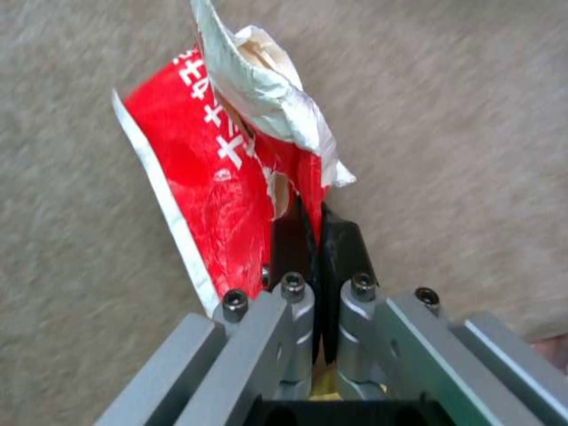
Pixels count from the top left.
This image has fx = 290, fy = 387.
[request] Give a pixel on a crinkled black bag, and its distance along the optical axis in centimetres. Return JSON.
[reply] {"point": null, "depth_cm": null}
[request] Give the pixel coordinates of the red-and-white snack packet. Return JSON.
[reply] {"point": [219, 178]}
